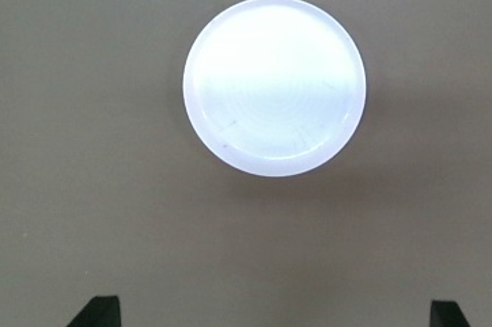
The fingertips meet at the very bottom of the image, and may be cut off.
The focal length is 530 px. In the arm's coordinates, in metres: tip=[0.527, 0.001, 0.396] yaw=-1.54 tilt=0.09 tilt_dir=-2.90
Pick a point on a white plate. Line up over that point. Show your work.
White plate: at (273, 71)
Where the gripper would land: (293, 102)
Gap right in the image ≈ -0.020 m
Gap up in the image ≈ 0.034 m
Image right, in the arm's axes = (cos(yaw), sin(yaw)) = (cos(-1.54), sin(-1.54)) = (0.031, -1.000)
Image up, in the arm's axes = (-sin(yaw), cos(yaw)) = (1.000, 0.031)
Move = gap right × image right + gap up × image up = -0.020 × (0.031, -1.000) + 0.034 × (1.000, 0.031) = (0.033, 0.021) m
Goal = tip + move = (0.527, 0.001) + (0.033, 0.021) = (0.560, 0.022) m
Length of the move = √(0.033² + 0.021²) = 0.039 m
Lined up already (within 0.02 m)? 0.039 ≥ 0.02, so no
